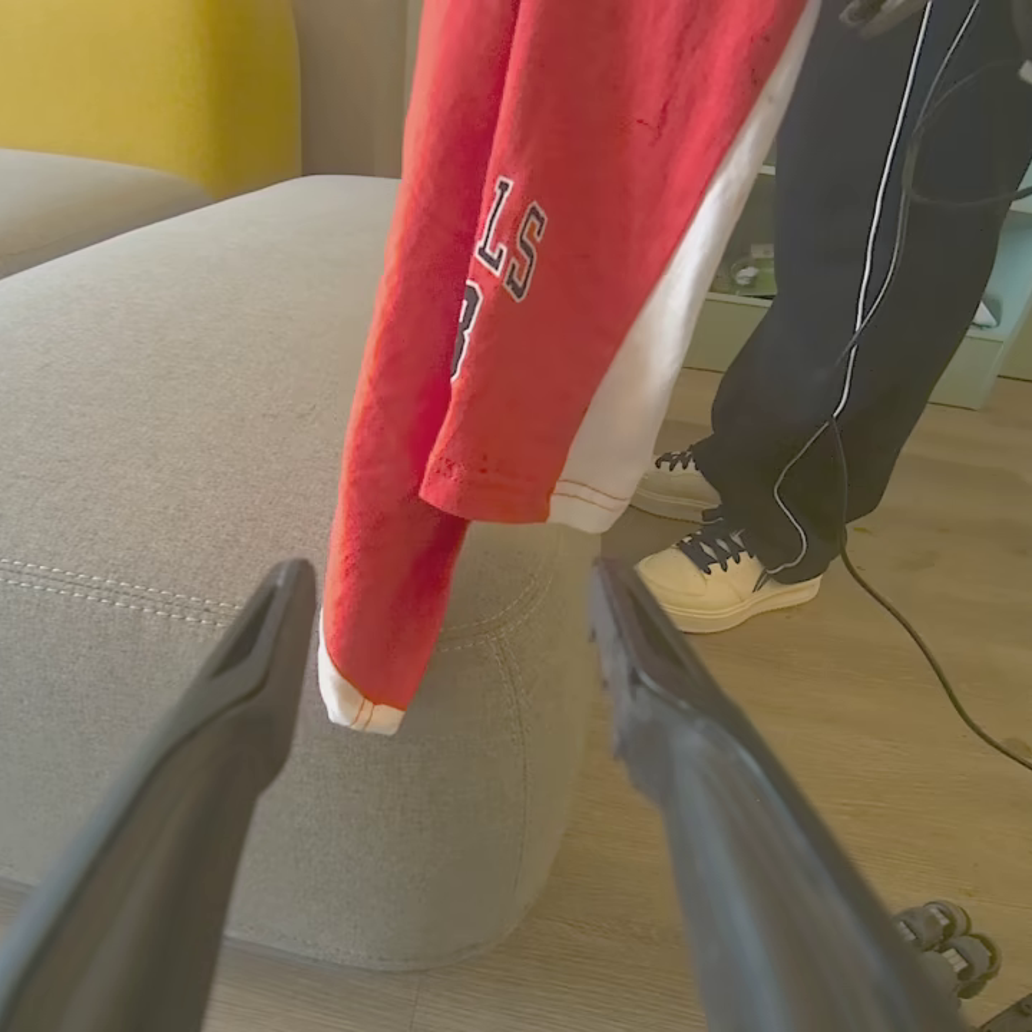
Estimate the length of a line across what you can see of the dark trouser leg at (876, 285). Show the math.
Actual size ≈ 21.6 cm
Edges: (778, 251), (970, 318)
Apparent size = sqrt((970 - 778)^2 + (318 - 251)^2) = 203 px
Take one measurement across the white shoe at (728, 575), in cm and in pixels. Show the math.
Actual size ≈ 13.6 cm
Edges: (711, 523), (744, 621)
Apparent size = sqrt((744 - 711)^2 + (621 - 523)^2) = 103 px
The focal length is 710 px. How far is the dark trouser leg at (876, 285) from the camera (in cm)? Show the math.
Depth = focal length * actual size / apparent size = 710 * 21.6 / 203 = 75.5 cm
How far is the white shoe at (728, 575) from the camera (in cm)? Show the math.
Depth = focal length * actual size / apparent size = 710 * 13.6 / 103 = 93.7 cm
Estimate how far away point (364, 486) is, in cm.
24.2
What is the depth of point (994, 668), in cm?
87.3
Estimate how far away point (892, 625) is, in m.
0.927
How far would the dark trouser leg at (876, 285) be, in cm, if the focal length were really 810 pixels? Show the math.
Depth = focal length * actual size / apparent size = 810 * 21.6 / 203 = 86.2 cm
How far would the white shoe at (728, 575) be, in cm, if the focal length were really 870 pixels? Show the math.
Depth = focal length * actual size / apparent size = 870 * 13.6 / 103 = 114.9 cm
